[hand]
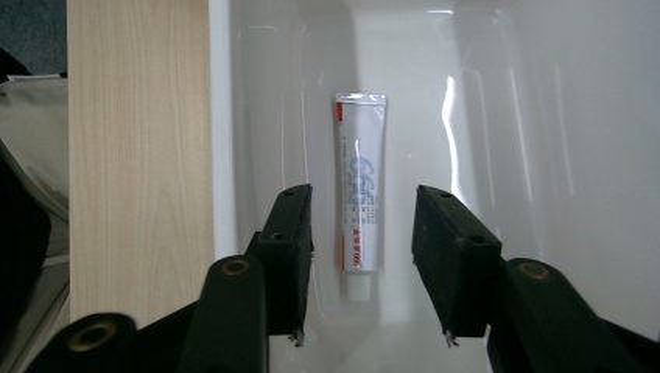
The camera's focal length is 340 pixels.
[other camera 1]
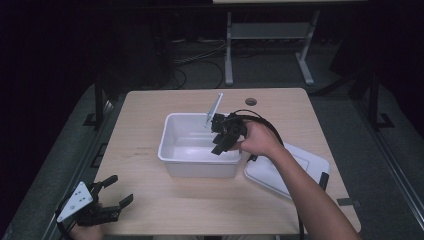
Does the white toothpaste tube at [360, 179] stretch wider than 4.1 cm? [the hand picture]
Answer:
No.
